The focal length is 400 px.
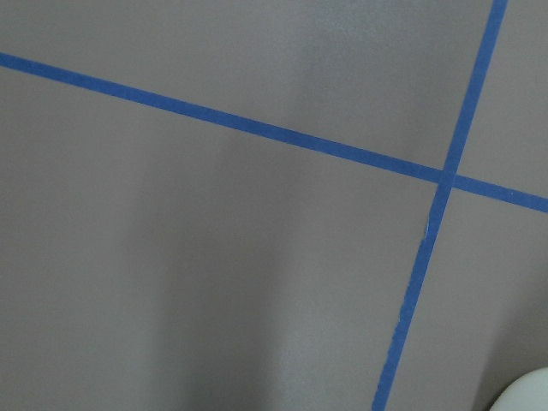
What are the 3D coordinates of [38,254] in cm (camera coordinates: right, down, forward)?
(-18.4, 3.9, 30.8)

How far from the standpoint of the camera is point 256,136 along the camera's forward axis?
11.59 inches

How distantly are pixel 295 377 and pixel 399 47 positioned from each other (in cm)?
25.6

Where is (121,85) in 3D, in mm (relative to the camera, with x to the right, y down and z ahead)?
(-116, -90, 298)

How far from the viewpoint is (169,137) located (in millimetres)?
298

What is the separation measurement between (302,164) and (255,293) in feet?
0.338

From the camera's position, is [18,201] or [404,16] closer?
[404,16]

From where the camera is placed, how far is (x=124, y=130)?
0.984ft

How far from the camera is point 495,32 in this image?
28.2 cm

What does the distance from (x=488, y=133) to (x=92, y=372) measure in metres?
0.349

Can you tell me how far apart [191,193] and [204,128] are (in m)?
0.050

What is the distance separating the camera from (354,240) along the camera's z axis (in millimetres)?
293

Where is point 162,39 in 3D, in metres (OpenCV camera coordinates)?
(-0.084, -0.123, 0.295)

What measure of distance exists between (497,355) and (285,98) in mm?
246

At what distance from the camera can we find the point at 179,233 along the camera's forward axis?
0.301 m

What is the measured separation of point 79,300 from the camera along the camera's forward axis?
307 mm

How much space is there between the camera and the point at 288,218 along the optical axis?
0.295 metres

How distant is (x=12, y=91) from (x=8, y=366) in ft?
0.712

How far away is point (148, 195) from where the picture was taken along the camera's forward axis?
0.301 meters
